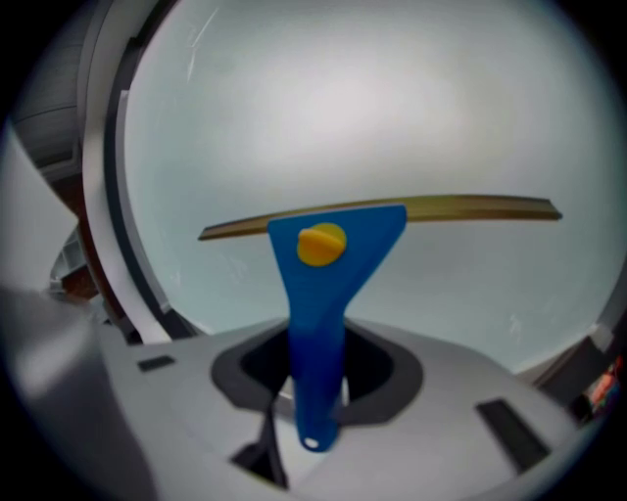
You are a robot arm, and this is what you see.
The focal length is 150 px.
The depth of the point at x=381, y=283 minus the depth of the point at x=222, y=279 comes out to -84 millimetres.
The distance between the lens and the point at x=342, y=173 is 92 millimetres.
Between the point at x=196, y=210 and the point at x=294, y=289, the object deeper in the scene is the point at x=196, y=210.
